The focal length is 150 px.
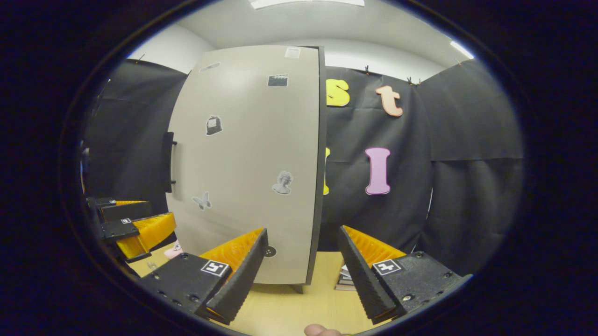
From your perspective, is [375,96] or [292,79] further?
[375,96]

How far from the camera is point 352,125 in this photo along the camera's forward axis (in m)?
0.82

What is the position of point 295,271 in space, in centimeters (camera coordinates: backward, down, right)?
(-23.6, 22.6, -1.0)

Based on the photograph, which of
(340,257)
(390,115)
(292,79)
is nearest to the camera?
(292,79)

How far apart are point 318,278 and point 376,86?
137.3 cm

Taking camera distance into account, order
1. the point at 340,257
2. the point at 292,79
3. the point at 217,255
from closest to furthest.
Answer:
the point at 217,255 → the point at 292,79 → the point at 340,257

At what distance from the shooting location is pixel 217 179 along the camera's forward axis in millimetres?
214

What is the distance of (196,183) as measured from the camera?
0.21 m

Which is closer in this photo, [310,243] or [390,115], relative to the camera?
[310,243]

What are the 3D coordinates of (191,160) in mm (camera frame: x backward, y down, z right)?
(-208, -21, -188)

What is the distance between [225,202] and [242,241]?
0.13 metres

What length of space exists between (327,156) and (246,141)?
637 millimetres

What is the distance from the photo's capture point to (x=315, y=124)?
0.681 feet

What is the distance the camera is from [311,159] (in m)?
0.21

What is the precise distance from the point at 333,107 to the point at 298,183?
0.84 m

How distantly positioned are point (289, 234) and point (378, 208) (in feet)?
2.24

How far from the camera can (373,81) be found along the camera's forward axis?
85.5 cm

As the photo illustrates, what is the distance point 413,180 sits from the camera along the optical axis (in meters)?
0.72

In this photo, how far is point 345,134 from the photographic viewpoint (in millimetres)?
817

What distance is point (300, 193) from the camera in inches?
8.58

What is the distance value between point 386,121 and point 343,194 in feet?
1.97

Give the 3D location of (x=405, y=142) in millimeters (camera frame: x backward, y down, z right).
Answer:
(-752, -208, 666)

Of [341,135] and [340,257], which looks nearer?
[340,257]
